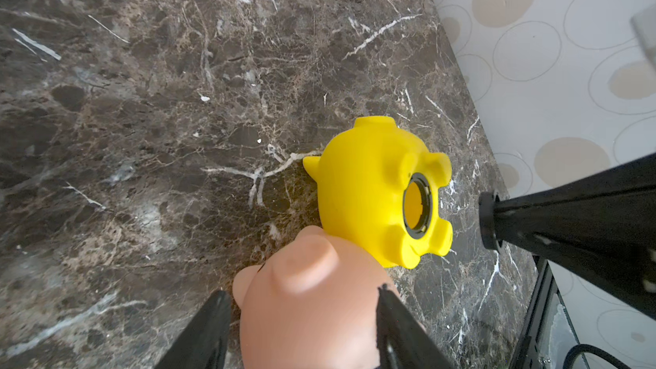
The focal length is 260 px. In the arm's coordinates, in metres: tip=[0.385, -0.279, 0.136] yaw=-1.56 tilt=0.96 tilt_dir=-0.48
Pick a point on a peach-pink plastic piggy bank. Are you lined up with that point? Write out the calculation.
Peach-pink plastic piggy bank: at (307, 298)
Where the gripper would land if it went straight down: (208, 280)
Offset right in the image ≈ 0.025 m
Offset up in the image ≈ -0.003 m
Image right, in the arm's axes = (cos(yaw), sin(yaw)) = (cos(-1.56), sin(-1.56)) = (0.011, -1.000)
Image up, in the arm's axes = (-sin(yaw), cos(yaw)) = (1.000, 0.011)
Move = offset right · image right + offset up · image up = 0.025 · (0.011, -1.000) + (-0.003) · (1.000, 0.011) = (-0.003, -0.025) m
Goal = tip + move = (0.385, -0.279) + (-0.003, -0.025) = (0.382, -0.304) m
Length of the move = √((-0.003)² + (-0.025)²) = 0.025 m
Lined up (within 0.02 m)? 0.025 ≥ 0.02, so no
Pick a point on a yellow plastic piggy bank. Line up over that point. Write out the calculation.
Yellow plastic piggy bank: at (377, 172)
Where the gripper would land if it went straight down: (208, 280)
Offset right in the image ≈ 0.083 m
Offset up in the image ≈ 0.066 m
Image right, in the arm's axes = (cos(yaw), sin(yaw)) = (cos(-1.56), sin(-1.56)) = (0.011, -1.000)
Image up, in the arm's axes = (-sin(yaw), cos(yaw)) = (1.000, 0.011)
Move = offset right · image right + offset up · image up = 0.083 · (0.011, -1.000) + 0.066 · (1.000, 0.011) = (0.067, -0.082) m
Goal = tip + move = (0.385, -0.279) + (0.067, -0.082) = (0.452, -0.361) m
Length of the move = √(0.067² + (-0.082)²) = 0.106 m
Lined up already (within 0.02 m)? 0.106 ≥ 0.02, so no
